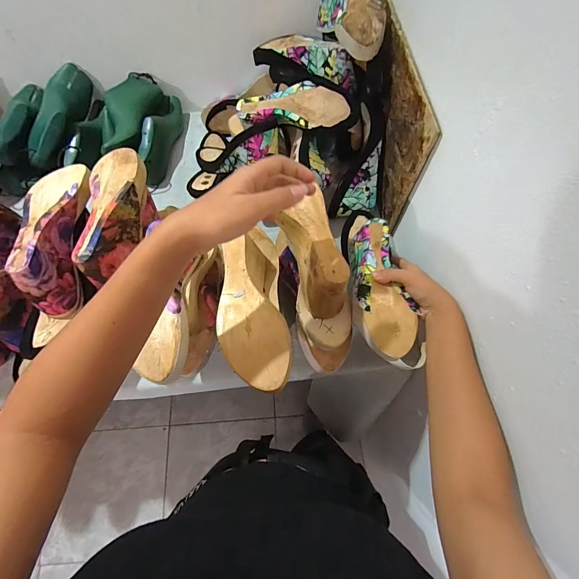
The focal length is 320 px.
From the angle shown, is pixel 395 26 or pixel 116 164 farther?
pixel 395 26

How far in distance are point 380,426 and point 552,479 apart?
2.330 feet

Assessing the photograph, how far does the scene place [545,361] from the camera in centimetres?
29.6

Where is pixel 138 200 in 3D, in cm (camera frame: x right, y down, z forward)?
(-21.9, -12.9, 47.0)

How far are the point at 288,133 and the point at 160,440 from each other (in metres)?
1.174

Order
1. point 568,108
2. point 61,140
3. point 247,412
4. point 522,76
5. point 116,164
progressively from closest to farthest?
1. point 568,108
2. point 522,76
3. point 116,164
4. point 61,140
5. point 247,412

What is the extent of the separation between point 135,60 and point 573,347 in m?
0.949

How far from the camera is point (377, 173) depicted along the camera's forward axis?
2.115 ft

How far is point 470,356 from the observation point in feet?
1.242

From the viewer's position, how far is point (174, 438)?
1.238m

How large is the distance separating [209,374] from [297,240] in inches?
11.86

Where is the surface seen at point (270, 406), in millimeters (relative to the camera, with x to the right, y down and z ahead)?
(-74, 458, 1269)

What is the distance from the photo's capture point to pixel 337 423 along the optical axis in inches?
36.52

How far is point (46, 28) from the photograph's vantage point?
678mm

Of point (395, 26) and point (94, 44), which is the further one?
point (94, 44)

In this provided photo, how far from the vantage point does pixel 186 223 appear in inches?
10.02

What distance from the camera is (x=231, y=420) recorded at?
4.166ft

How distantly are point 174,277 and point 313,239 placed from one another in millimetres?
199

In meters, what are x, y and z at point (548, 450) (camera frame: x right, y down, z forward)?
(0.239, 0.148, 0.298)

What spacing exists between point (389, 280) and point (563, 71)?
255 mm

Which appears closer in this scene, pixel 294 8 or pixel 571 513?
pixel 571 513

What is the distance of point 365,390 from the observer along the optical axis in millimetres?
735

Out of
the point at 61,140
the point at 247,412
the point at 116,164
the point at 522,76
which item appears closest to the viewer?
the point at 522,76
